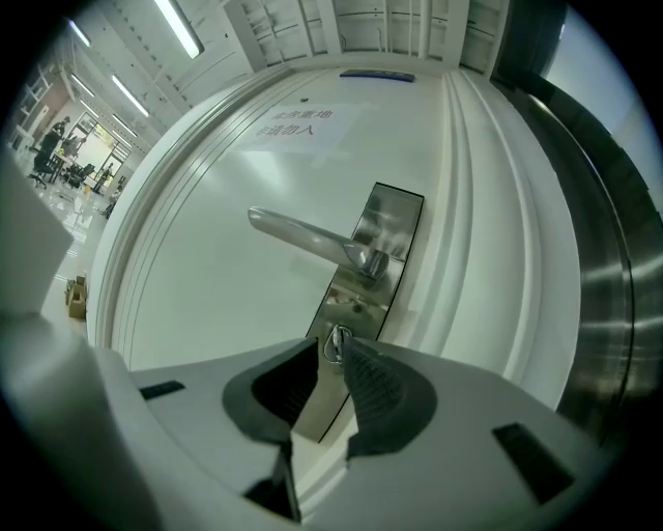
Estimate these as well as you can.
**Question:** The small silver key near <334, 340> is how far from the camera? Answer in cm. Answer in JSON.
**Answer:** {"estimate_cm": 14.1}

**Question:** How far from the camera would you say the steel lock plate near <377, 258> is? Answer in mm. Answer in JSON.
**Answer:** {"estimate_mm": 122}

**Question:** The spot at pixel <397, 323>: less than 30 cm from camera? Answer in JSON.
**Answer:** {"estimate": true}

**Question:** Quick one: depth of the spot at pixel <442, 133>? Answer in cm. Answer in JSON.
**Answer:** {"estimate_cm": 20.8}

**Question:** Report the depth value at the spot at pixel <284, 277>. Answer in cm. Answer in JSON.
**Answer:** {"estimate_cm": 18.1}

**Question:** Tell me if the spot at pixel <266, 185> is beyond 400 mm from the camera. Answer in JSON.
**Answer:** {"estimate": false}

